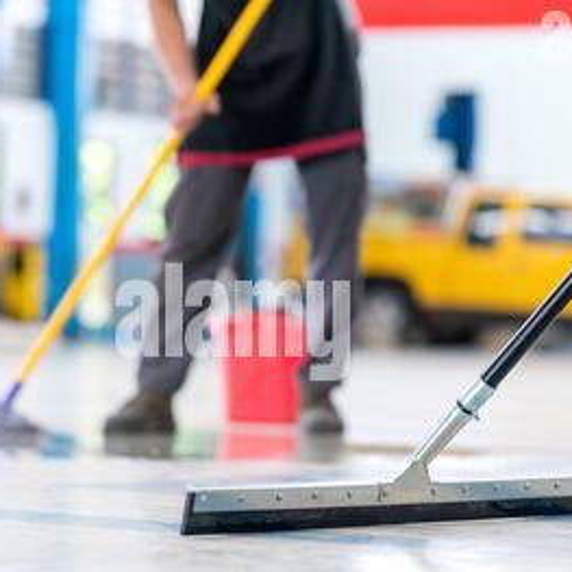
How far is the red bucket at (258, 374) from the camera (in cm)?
513.7
